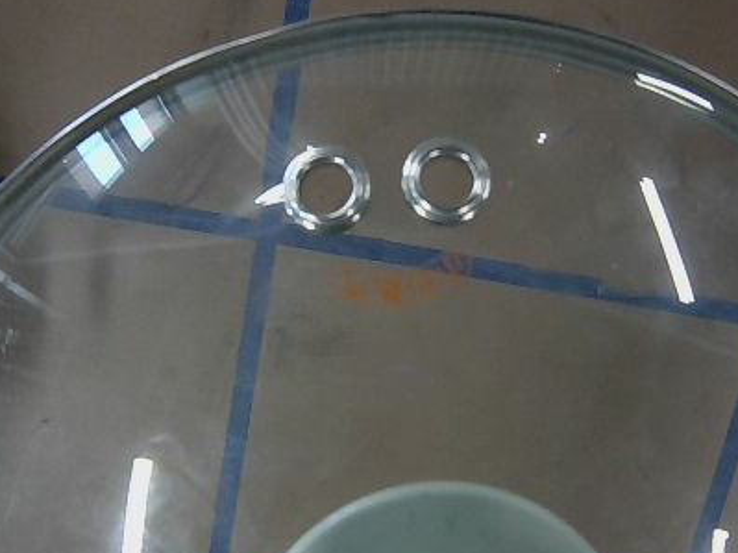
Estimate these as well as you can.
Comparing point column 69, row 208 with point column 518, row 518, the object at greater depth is point column 69, row 208.
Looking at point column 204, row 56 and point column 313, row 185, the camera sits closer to point column 204, row 56.
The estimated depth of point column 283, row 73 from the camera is 6.7 inches.
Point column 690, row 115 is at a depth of 6.7 inches.
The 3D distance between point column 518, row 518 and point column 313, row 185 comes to 3.5 inches.
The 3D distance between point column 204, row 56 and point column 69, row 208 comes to 1.6 inches.
